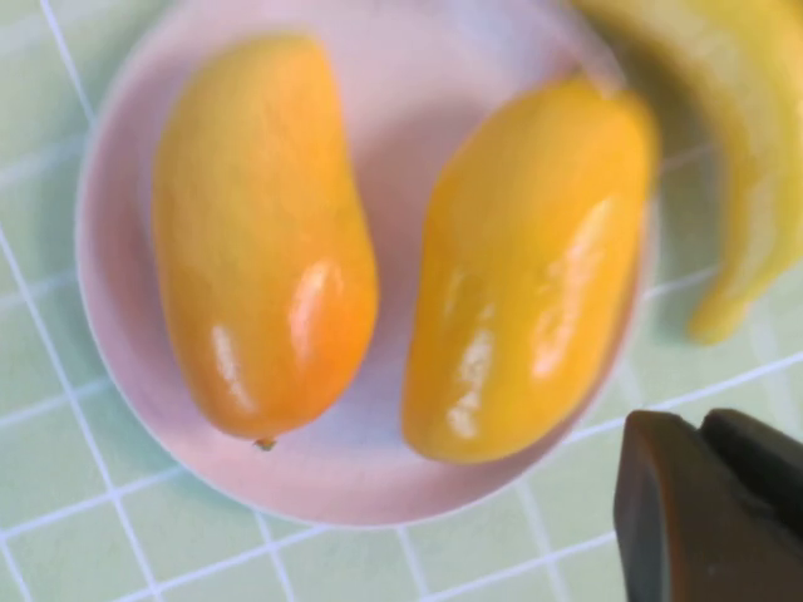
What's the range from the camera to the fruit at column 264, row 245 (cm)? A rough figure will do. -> The depth is 21 centimetres.
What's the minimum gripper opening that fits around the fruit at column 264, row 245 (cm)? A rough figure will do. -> Somewhere near 6 centimetres.
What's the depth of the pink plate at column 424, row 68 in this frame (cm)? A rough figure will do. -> Roughly 26 centimetres from the viewpoint.
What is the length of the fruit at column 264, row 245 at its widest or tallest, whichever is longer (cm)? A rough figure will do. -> That's around 11 centimetres.
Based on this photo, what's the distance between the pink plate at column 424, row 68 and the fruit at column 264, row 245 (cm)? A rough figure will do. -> About 9 centimetres.
